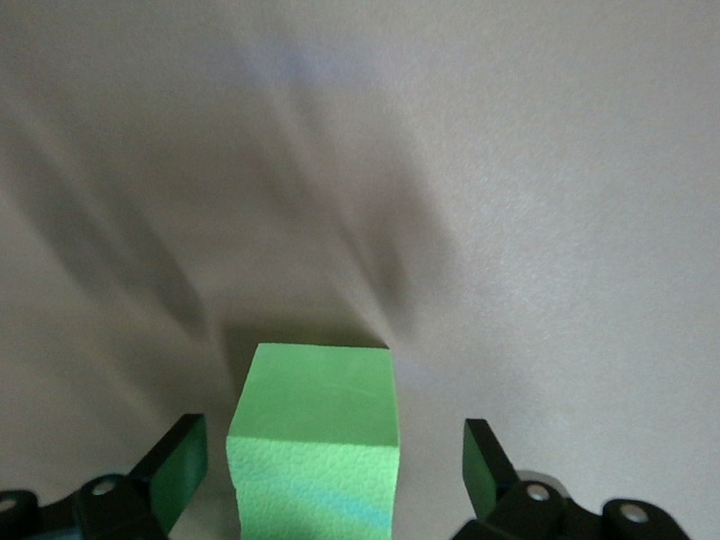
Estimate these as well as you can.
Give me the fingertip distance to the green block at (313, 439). 2.9 centimetres
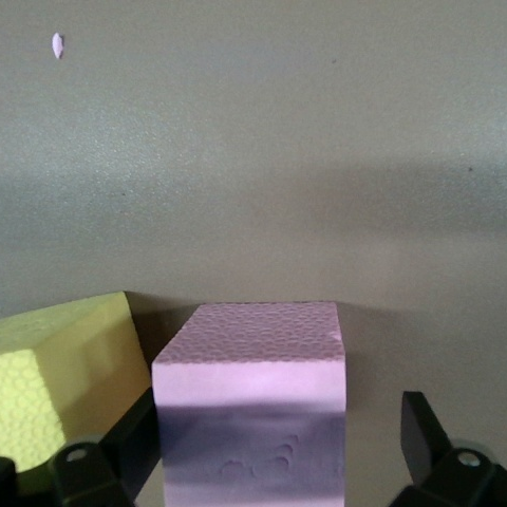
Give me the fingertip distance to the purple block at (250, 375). 4.7 centimetres
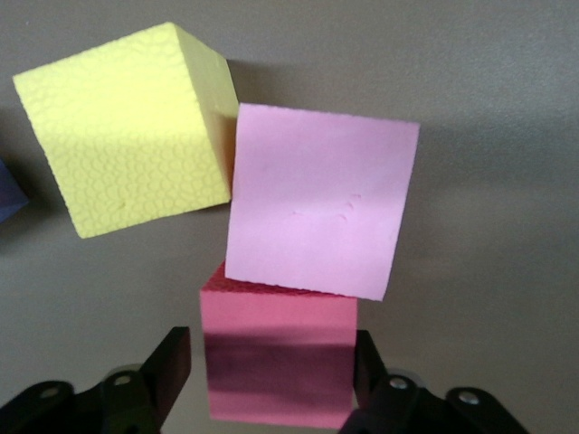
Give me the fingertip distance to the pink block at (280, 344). 3.3 centimetres
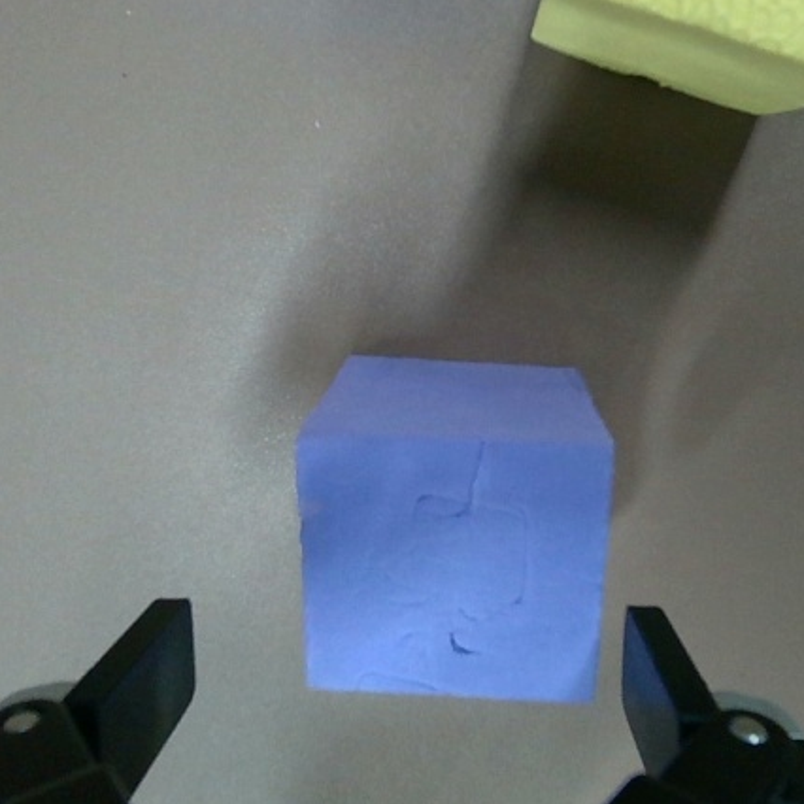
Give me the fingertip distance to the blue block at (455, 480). 4.6 centimetres
